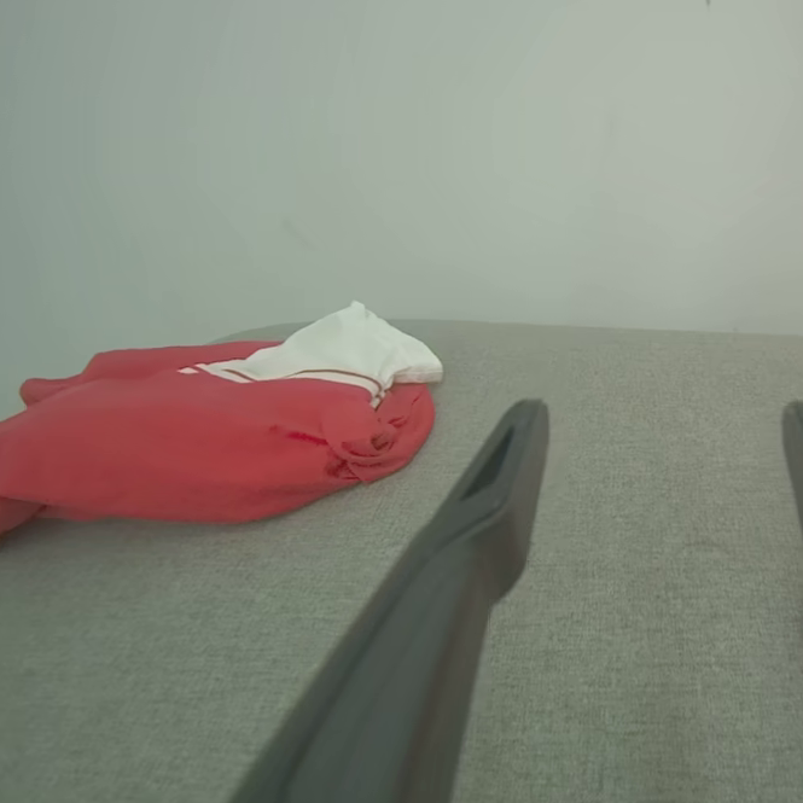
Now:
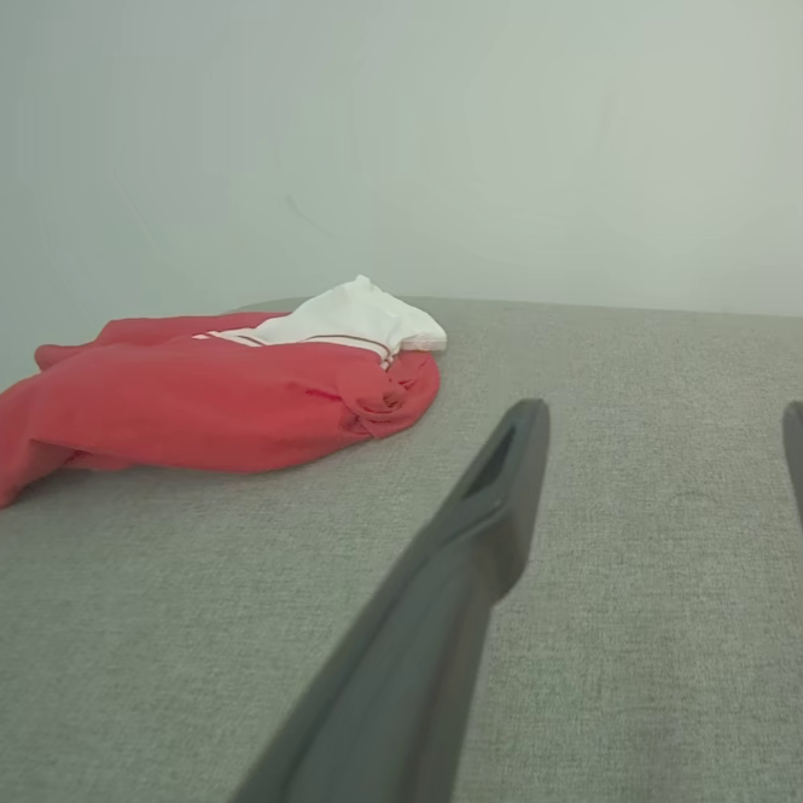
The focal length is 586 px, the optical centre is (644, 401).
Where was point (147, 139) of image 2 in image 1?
[144, 162]
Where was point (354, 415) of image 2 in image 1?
[340, 460]
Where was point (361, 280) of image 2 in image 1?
[356, 307]
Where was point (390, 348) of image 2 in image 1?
[382, 382]
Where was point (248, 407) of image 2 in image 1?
[227, 453]
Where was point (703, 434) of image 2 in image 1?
[713, 473]
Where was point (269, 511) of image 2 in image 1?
[249, 566]
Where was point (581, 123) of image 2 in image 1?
[584, 140]
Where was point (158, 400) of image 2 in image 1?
[131, 448]
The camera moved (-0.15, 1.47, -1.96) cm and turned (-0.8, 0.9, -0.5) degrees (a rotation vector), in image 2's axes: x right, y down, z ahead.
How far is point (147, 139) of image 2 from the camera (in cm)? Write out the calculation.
Match in image 1: (144, 162)
Lens distortion: too large to triangulate
Depth ≈ 56.3 cm
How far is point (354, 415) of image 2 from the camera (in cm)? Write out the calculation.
Match in image 1: (340, 460)
Lens distortion: small
Without the rotation = (340, 460) rotated by (0.8, -0.9, 0.5) degrees = (328, 449)
Disparity in y = 449 - 415 = 34 px
Pixels from centre = 449 - 401 = 48 px
Depth = (focal length · move down - pixels from centre · move ahead) / disparity = (586 · 1.47 - 48 · (-1.96)) / 34 = (861.42 - (-94.08)) / 34 = 955.5 / 34 = 28.1 cm
